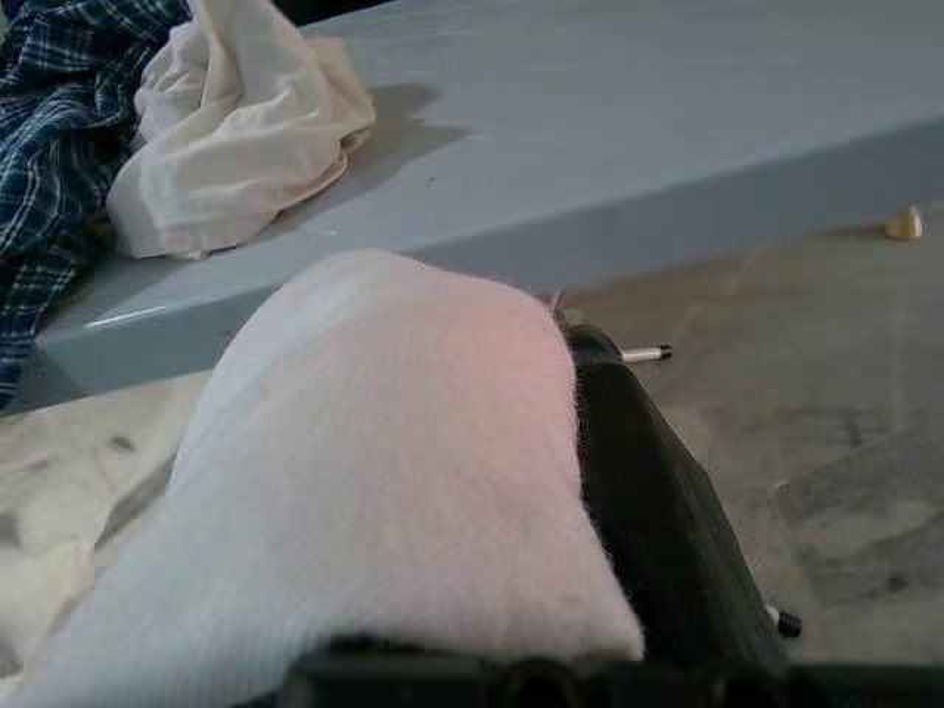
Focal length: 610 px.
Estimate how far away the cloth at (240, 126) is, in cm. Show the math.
Real span ≈ 15.9 cm
Opposite edges: (158, 254), (300, 35)
Apparent span = √((300 - 158)² + (254 - 35)²) = 261 px
Depth = focal length · real span / apparent span = 610 · 15.9 / 261 = 37.2 cm
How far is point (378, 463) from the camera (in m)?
0.079
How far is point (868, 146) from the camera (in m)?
0.260
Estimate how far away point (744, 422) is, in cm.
107.6
